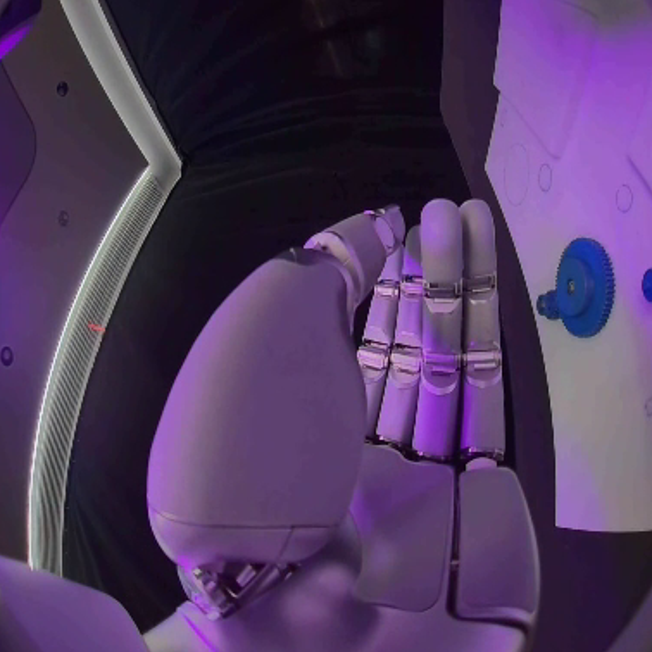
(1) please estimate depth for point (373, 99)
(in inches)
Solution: 31.3 in, roughly.
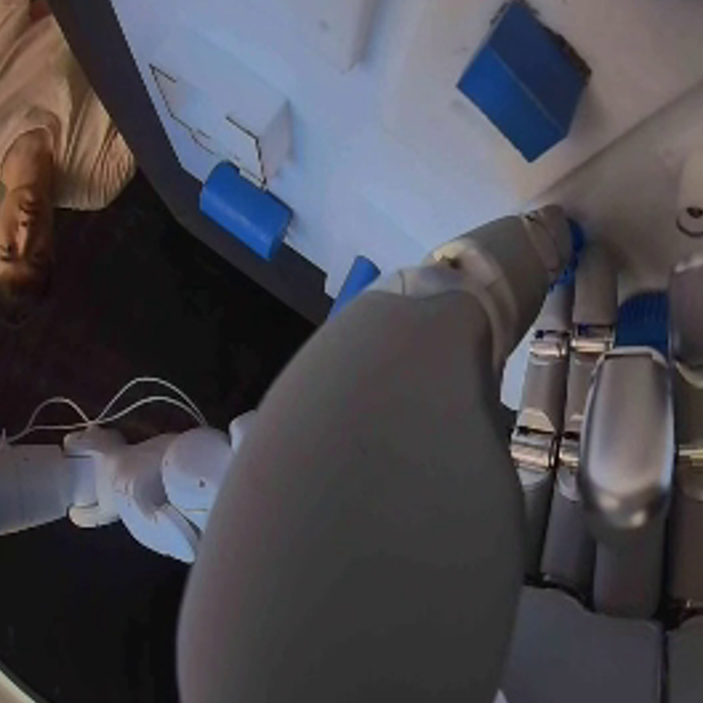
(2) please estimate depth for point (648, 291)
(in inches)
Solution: 3.7 in, roughly.
